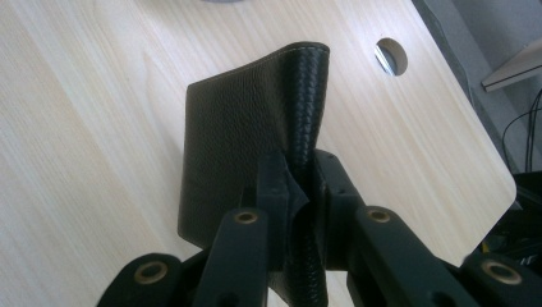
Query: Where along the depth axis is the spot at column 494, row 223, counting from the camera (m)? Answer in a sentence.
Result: The camera sees the spot at column 494, row 223 at a depth of 0.349 m.
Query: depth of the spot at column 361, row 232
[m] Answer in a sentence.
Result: Looking through the camera, the spot at column 361, row 232 is about 0.066 m away.
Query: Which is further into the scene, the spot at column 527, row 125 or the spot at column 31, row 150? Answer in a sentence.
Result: Of the spot at column 527, row 125 and the spot at column 31, row 150, the one farther from the camera is the spot at column 527, row 125.
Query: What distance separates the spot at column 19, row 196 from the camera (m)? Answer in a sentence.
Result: Looking through the camera, the spot at column 19, row 196 is about 0.199 m away.
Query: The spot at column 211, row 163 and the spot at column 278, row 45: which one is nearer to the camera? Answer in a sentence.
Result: The spot at column 211, row 163 and the spot at column 278, row 45 differ in depth, and the closer of them is the spot at column 211, row 163.
